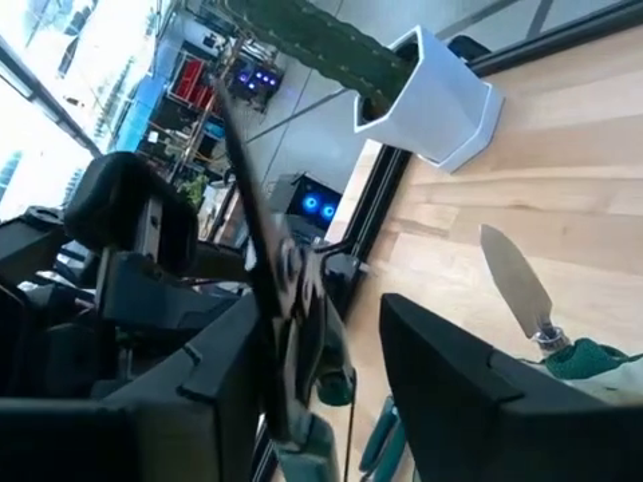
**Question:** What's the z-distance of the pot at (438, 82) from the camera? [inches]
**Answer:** It's 19.9 in away.

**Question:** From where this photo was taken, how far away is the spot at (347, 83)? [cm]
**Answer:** It's roughly 53.7 cm from the lens.

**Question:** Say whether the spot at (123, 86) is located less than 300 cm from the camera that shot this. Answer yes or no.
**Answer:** No

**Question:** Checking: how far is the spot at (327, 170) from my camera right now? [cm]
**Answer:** About 349.1 cm from the camera.

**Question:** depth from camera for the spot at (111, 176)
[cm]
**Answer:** 17.5 cm or so.

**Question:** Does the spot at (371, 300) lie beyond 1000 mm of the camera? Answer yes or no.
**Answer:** No

